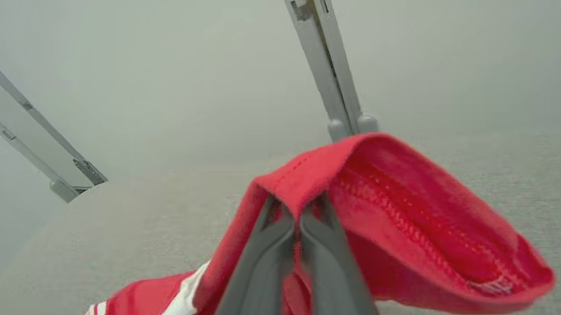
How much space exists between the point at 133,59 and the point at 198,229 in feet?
1.925

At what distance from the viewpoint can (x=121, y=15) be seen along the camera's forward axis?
0.711 m

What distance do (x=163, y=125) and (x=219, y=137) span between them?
0.179 meters

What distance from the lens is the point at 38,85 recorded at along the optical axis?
0.976 m

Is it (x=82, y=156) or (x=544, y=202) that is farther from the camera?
(x=82, y=156)

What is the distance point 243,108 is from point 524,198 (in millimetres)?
621

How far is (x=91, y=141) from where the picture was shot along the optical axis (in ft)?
3.617

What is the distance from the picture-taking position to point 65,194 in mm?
1131

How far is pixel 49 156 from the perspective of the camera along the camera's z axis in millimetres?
1112

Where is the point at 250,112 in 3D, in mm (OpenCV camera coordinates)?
(-74, -112, 788)

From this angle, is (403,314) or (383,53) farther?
(383,53)

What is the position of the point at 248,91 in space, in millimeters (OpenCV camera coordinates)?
(-76, -156, 746)

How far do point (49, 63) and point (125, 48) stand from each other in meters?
0.308

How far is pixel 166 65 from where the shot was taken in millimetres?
768

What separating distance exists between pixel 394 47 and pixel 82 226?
0.614 metres

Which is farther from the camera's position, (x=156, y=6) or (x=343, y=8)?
(x=156, y=6)

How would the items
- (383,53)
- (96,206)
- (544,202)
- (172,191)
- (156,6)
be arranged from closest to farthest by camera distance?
(544,202) < (172,191) < (96,206) < (383,53) < (156,6)

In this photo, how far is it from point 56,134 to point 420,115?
118.7 cm

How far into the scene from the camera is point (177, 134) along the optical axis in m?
0.929

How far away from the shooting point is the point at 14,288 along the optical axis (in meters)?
0.448

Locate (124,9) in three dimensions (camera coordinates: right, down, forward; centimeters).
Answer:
(-34.6, -32.9, 69.6)

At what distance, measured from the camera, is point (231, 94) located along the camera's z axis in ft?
2.515

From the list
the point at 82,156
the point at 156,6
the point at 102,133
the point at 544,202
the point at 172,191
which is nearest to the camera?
the point at 544,202
